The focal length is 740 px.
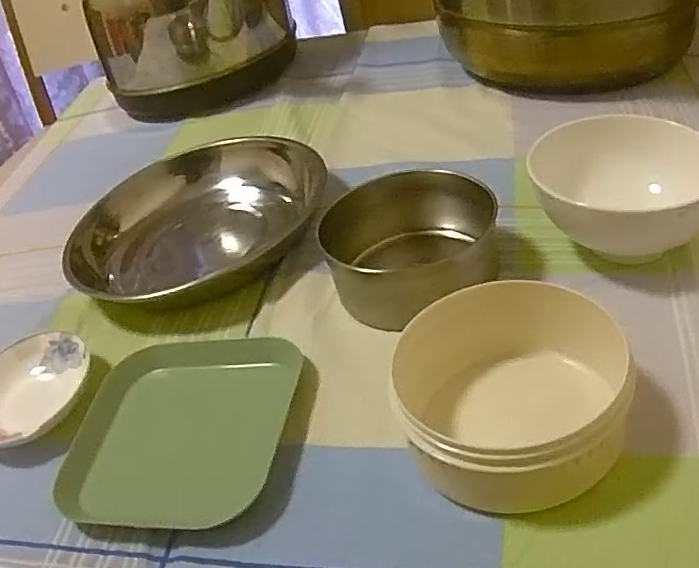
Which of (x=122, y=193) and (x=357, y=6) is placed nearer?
(x=122, y=193)

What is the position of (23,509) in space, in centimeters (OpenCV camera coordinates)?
(-19.7, 12.6, 40.2)

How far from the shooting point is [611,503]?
1.042 feet

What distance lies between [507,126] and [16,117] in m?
1.823

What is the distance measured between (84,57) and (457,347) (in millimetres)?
1715

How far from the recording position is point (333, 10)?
903 millimetres

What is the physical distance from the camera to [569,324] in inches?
14.87

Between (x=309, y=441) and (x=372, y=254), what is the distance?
0.161m

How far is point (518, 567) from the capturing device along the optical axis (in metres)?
0.304

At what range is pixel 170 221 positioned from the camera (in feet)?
1.977

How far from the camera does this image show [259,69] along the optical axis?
788mm

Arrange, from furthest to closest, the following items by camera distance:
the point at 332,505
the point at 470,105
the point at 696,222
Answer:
the point at 470,105
the point at 696,222
the point at 332,505

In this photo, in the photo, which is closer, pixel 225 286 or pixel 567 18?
pixel 225 286

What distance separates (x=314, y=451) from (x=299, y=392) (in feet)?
0.154

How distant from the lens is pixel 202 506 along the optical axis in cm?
36.9

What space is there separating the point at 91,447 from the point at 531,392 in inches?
10.17

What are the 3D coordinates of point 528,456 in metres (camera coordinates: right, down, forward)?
(0.074, 0.070, 0.296)

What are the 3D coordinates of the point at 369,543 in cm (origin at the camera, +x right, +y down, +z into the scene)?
(0.9, 12.0, 33.3)

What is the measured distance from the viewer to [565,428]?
36.0 centimetres

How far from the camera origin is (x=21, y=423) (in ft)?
1.513

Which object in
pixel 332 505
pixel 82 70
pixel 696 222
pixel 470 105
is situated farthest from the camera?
pixel 82 70

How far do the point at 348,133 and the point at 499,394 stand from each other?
354mm

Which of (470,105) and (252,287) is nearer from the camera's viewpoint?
(252,287)
